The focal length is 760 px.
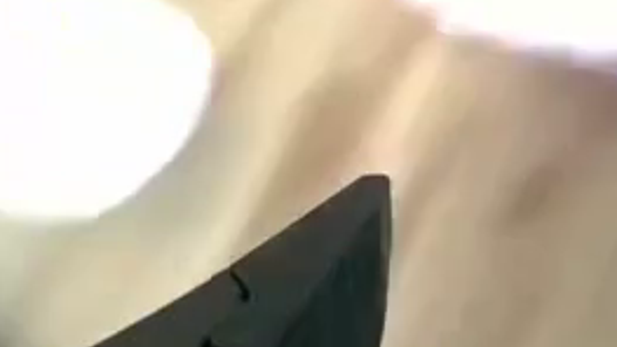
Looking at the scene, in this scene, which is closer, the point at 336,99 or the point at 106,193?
the point at 106,193

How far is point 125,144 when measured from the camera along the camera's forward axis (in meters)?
0.320

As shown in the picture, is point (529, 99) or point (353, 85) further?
point (529, 99)

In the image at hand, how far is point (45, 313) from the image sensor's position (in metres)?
0.344

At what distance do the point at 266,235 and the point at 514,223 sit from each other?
15.4 centimetres

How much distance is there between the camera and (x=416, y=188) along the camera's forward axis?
409 millimetres

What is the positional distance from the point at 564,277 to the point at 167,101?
0.901 feet

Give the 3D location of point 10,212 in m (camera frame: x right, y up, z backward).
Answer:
(-0.112, -0.013, -0.330)

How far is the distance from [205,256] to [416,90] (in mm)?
132

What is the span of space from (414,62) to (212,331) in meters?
0.340

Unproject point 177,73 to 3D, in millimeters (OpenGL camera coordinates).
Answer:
(-53, 43, -336)

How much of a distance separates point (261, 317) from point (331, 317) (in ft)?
0.034

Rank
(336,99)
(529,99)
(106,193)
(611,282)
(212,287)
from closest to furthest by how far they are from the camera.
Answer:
(212,287) → (106,193) → (336,99) → (529,99) → (611,282)

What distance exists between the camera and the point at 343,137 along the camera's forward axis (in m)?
0.385

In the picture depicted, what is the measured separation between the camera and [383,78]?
388 mm

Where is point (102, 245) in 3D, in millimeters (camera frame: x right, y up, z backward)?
(-83, -28, -347)

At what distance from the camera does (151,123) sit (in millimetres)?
323

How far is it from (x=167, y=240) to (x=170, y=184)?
0.082 feet

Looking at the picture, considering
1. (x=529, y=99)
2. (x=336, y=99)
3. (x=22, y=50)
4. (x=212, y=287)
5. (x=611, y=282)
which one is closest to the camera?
(x=212, y=287)

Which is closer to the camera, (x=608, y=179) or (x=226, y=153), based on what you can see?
(x=226, y=153)

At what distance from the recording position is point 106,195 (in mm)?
342

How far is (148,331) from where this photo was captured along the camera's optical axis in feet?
0.223

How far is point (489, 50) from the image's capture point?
1.348ft
